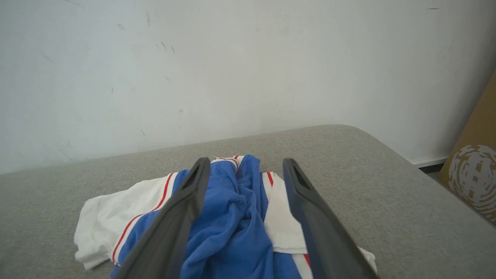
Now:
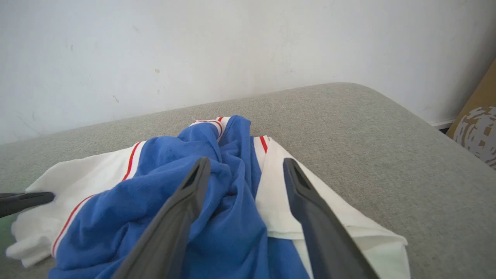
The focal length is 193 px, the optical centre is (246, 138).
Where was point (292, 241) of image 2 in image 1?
[291, 255]
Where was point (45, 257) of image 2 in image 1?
[101, 262]
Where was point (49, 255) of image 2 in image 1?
[106, 261]
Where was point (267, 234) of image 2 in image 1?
[272, 249]
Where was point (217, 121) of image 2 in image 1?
[233, 158]
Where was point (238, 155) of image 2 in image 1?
[251, 187]
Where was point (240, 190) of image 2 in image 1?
[253, 215]
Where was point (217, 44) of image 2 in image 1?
[232, 91]
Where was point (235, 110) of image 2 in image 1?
[246, 147]
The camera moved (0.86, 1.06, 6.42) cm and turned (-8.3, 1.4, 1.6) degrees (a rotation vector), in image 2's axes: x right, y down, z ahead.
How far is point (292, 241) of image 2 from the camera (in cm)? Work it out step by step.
Match in image 1: (291, 255)
Lens distortion: small
With the camera's turn undone = (291, 255) rotated by (8.3, -1.4, -1.6) degrees = (286, 218)
Parallax in y = 218 − 241 = -23 px
Pixels from centre = 218 − 138 = 80 px
Depth = (focal length × move down − pixels from centre × move ahead) / parallax = (193 × 1.06 − 80 × 6.42) / (-23) = (204.58 − 513.6) / (-23) = -309.02 / (-23) = 13.4 cm
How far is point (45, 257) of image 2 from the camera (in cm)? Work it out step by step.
Match in image 1: (101, 262)
Lens distortion: too large to triangulate
Estimated depth ≈ 14.9 cm
